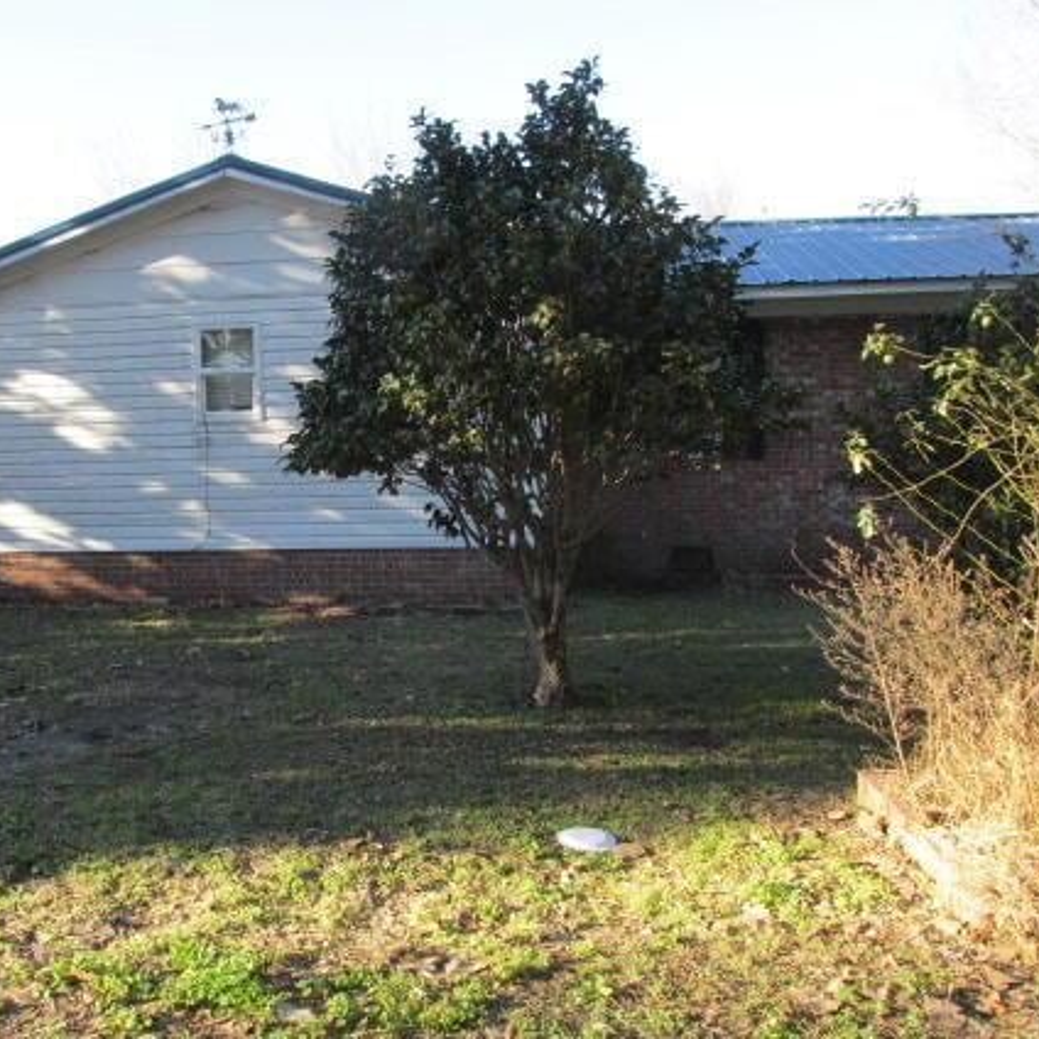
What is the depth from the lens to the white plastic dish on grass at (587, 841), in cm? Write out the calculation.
Edges: (555, 837), (619, 841)
Actual span across the line of sight: about 26.2 cm
Span in the image = sqrt((619 - 555)^2 + (841 - 837)^2) = 64 px
Focal length: about 1290 px
Depth = focal length * actual span / span in the image = 1290 * 26.2 / 64 = 528.1 cm
